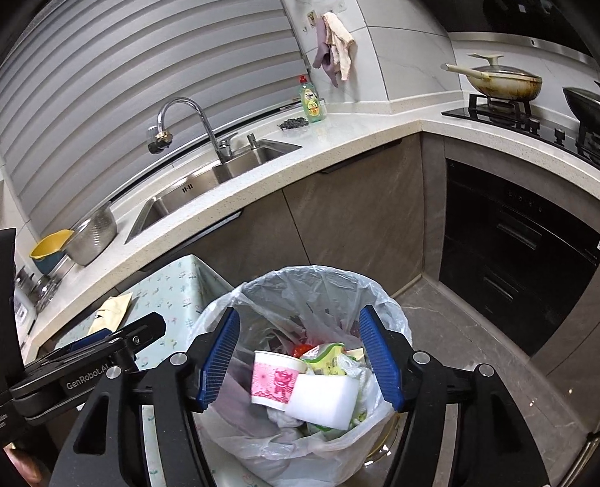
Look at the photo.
### How far back from the lens is pixel column 360, row 353, in centimetres? Just the number.
39.0

### The bin seen at column 317, row 286 to pixel column 298, row 293, how far, in centimetres? Just the number.
3.3

### Between pixel column 344, row 271 and pixel column 313, row 179, which is further from where the shot was taken?
pixel column 313, row 179

### From pixel column 440, row 382, how far is pixel column 313, row 179, in centimetres? Just the number.
56.4

### For this image, determine the depth of the bin seen at column 317, row 286. I need it in centimetres. Just the number.
34.4

### Depth estimate for pixel column 156, row 352, please. I need it in centimetres. Just the number.
28.8

